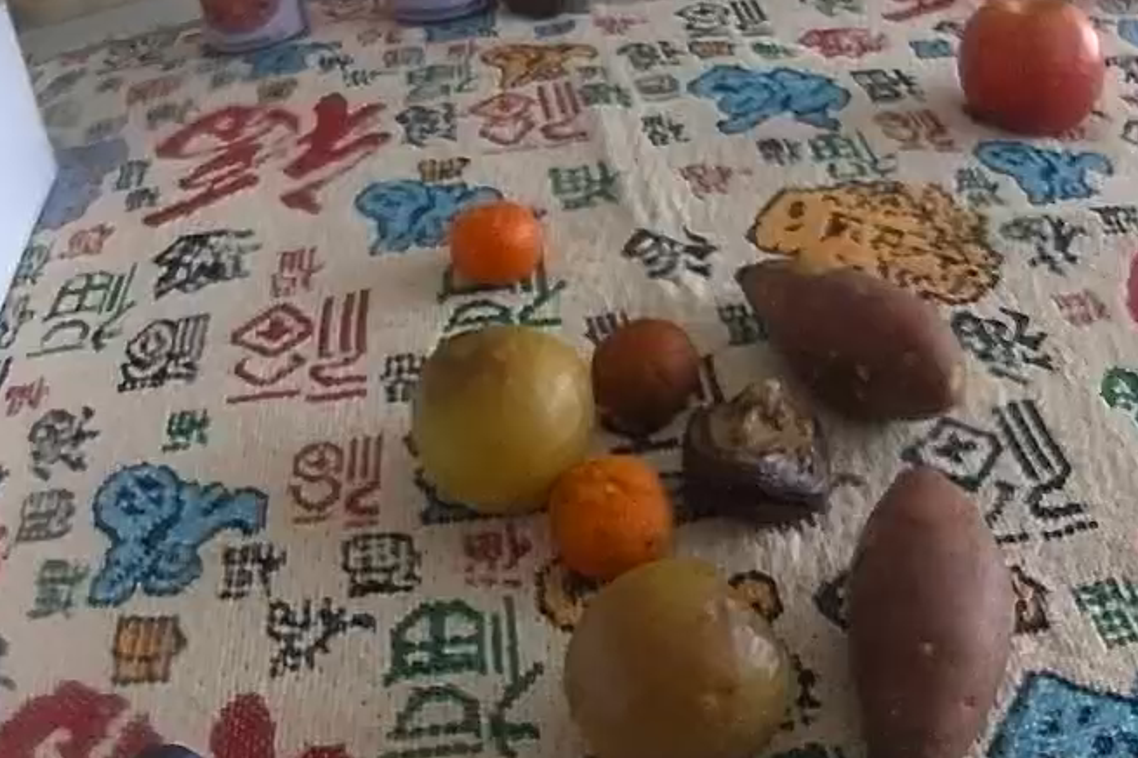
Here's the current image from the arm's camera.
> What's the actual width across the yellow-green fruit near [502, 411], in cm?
Probably around 4.8cm.
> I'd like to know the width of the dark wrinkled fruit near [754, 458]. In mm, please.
Around 38mm across.
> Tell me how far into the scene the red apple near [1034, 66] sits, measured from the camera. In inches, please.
It's about 16.6in away.
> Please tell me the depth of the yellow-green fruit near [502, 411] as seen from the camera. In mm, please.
272mm, roughly.
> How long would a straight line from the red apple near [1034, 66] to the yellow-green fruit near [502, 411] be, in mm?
Just about 296mm.
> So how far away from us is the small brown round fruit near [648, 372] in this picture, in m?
It's roughly 0.307m from the lens.
